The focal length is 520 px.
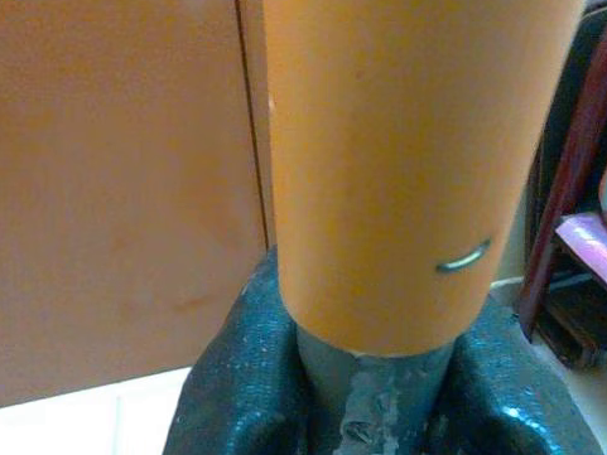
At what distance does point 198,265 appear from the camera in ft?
2.901

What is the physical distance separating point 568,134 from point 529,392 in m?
0.842

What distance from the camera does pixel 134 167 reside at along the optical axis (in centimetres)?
76.3

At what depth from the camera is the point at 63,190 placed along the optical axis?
76.0 cm

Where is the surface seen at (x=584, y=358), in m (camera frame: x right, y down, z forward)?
(0.515, 0.240, 0.915)

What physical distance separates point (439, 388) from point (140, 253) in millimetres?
829

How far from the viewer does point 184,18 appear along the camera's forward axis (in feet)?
2.187

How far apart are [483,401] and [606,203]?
2.775ft

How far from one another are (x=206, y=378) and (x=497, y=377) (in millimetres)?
36

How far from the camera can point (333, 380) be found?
2.53 inches

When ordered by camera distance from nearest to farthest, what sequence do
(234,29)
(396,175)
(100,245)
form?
1. (396,175)
2. (234,29)
3. (100,245)

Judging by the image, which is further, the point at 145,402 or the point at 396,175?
the point at 145,402

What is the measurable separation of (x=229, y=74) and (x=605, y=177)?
1.913 ft

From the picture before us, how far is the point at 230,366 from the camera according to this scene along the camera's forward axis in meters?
0.063

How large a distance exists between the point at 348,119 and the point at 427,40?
0.035 ft

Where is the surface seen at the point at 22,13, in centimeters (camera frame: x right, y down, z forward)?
(-33.9, -25.8, 62.7)

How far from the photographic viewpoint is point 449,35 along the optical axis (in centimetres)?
4.6

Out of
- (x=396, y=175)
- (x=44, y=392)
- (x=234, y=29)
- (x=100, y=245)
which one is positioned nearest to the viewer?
(x=396, y=175)

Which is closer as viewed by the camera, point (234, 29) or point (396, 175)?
point (396, 175)

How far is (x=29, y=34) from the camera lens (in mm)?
641

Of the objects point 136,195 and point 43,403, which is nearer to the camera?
point 136,195

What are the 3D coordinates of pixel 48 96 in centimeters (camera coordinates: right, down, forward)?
(-33.5, -17.3, 68.4)

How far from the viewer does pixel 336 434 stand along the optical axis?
0.231 feet
